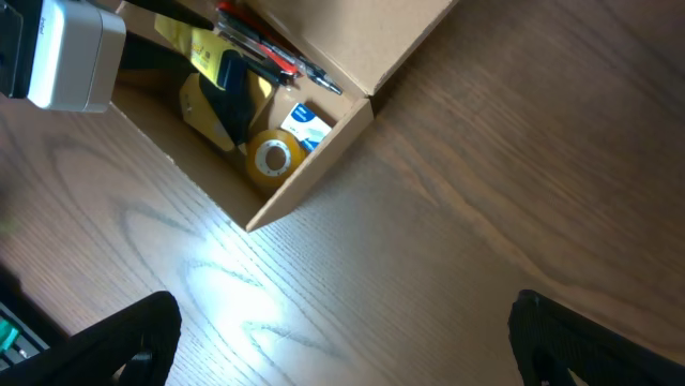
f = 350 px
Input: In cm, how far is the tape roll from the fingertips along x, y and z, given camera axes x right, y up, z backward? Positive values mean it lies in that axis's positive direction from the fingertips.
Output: (-5.9, 8.3, -23.6)
